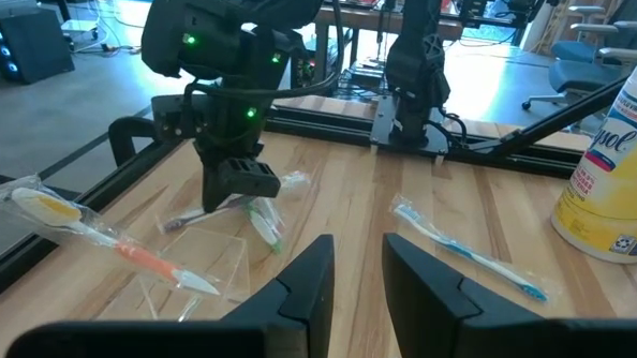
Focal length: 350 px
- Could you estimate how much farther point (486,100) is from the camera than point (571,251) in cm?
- 251.1 cm
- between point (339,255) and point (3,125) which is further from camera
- point (3,125)
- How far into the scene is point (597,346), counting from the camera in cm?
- 3.4 cm
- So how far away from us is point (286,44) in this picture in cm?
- 33.8 cm
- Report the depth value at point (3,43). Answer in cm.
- 268.7 cm
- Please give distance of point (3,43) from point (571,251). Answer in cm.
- 369.1 cm
